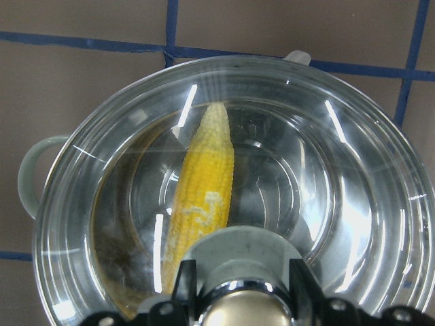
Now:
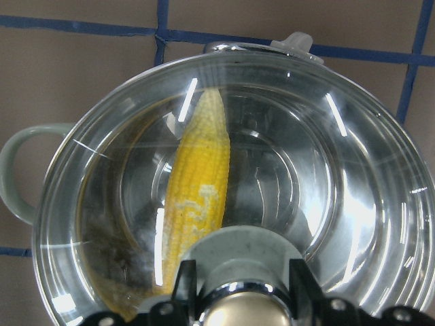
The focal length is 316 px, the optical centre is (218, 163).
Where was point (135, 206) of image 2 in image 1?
[144, 212]
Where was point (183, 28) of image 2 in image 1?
[190, 45]
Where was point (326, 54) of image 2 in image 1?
[325, 69]
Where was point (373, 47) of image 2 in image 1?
[369, 63]
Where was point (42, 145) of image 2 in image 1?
[55, 154]
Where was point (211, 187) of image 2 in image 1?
[216, 194]
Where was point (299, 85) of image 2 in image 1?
[298, 99]
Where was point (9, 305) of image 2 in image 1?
[19, 309]
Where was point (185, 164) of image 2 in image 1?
[192, 172]
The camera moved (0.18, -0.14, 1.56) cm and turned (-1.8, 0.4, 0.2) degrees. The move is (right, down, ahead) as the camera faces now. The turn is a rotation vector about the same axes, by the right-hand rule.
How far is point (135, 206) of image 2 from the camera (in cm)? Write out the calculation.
Same point in image 1: (144, 212)
Lens distortion: small
With the camera's turn undone = (144, 212) rotated by (1.8, -0.4, -0.2) degrees = (142, 202)
Disparity in x = 142 − 135 = 7 px, too small to triangulate
Depth by eye ≈ 25.9 cm
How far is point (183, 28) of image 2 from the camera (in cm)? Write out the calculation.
Same point in image 1: (190, 45)
Lens distortion: small
With the camera's turn undone = (190, 45) rotated by (1.8, -0.4, -0.2) degrees = (187, 34)
Disparity in y = 34 − 28 = 6 px, too small to triangulate
Depth by eye ≈ 28.9 cm
